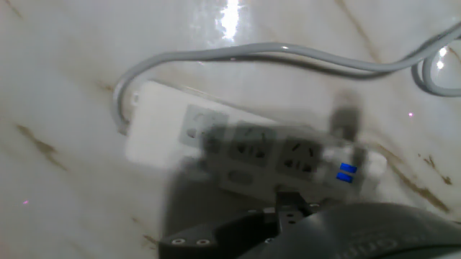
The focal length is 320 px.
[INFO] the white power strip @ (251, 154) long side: 0.21 m
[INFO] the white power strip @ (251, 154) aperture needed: 0.07 m
